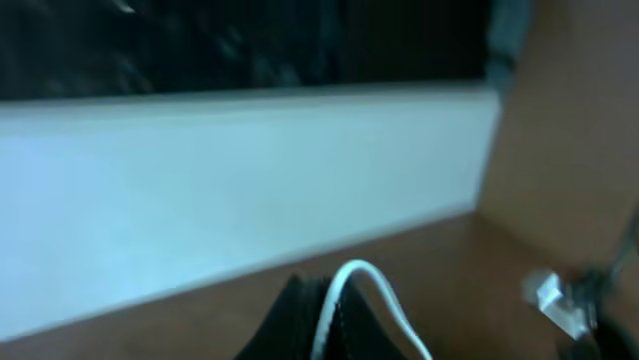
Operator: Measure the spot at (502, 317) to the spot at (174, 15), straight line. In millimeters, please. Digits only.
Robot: 808
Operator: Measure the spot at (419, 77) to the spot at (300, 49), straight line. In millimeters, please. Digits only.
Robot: 326
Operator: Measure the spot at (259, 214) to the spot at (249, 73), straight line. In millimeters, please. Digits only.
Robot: 288
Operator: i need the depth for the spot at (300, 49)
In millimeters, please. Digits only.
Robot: 613
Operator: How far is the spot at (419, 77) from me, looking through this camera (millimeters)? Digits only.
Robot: 783
